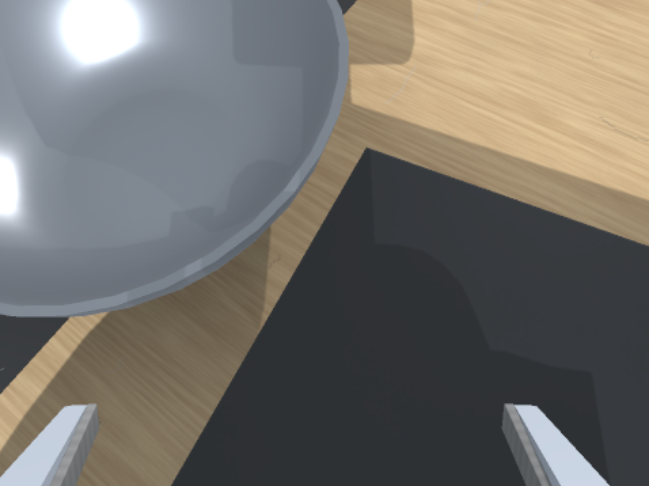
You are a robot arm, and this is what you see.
Is the robot's tool lined up with point (274,148), allowing 20 mm of error?
[A] No [B] Yes

[B] Yes

Are you pointing at the bowl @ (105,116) closely enough that the miss is under 30 mm?
[A] No [B] Yes

[A] No

How far in the gripper's pointing direction does the bowl lie beyond the fingertips?
[A] 405 mm [B] 187 mm

[B] 187 mm

How far does the arm still need to advance before the fingertips are even with point (274,148)?
[A] 54 mm [B] 91 mm [C] 154 mm

[C] 154 mm

